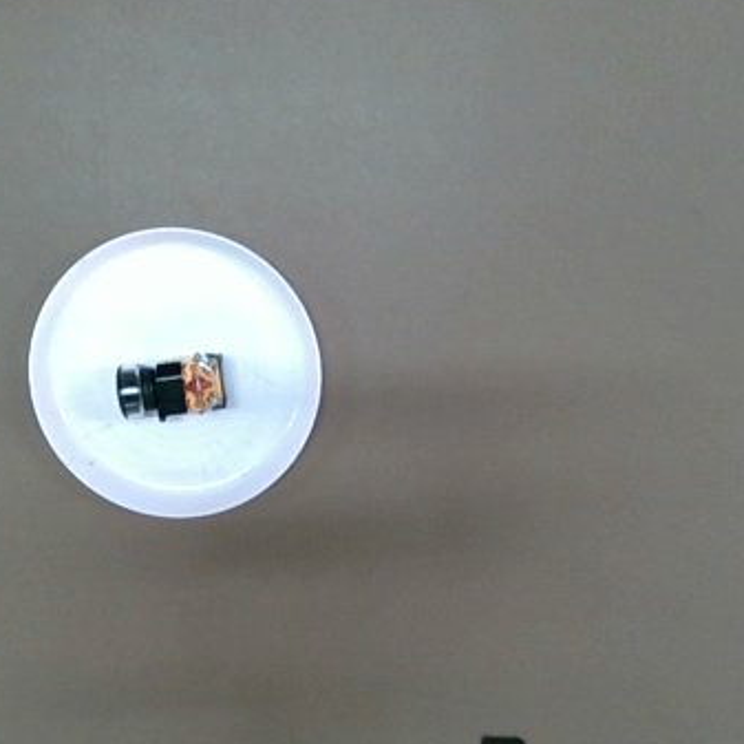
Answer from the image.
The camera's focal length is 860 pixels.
### How wide is the white plate from the gripper's point of view? [centimeters]
about 18.4 cm

